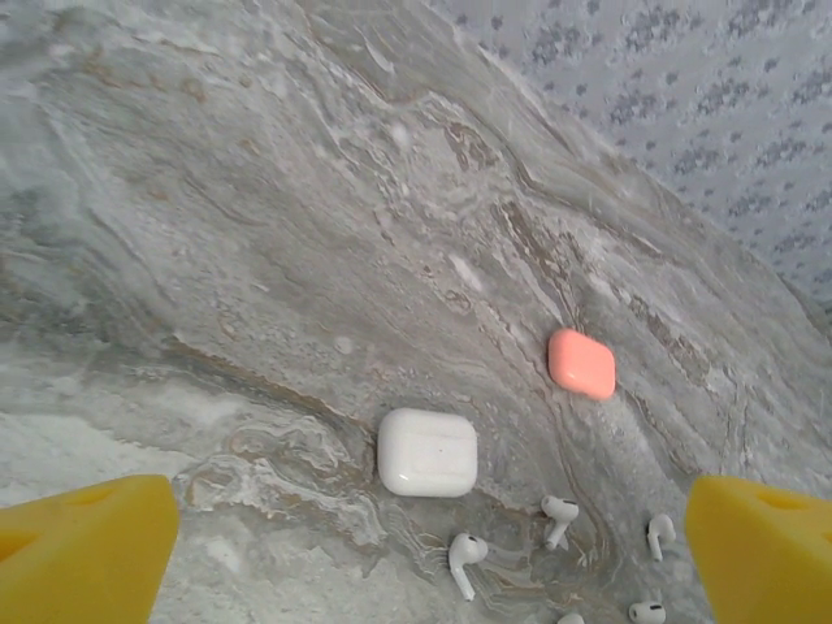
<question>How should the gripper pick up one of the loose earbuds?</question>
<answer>Close the fingers gently around it, since it is small and could slip or be damaged.</answer>
<question>Measure the sideways offset of the lone white case at x=427, y=451 from the jaws.</question>
<answer>0.1 inches to the right</answer>
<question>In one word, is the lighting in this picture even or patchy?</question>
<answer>Even</answer>
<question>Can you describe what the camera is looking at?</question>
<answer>A grey, marble-patterned surface holds two small rounded cases, one white and one coral, with several white wireless earbuds scattered near the bottom. Yellow gripper fingers show at the lower left and right edges. A pale fabric or wallpaper-like area with a bluish-grey floral pattern fills the upper right corner.</answer>
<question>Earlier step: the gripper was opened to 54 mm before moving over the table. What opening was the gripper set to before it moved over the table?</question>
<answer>It was opened to 54 mm.</answer>
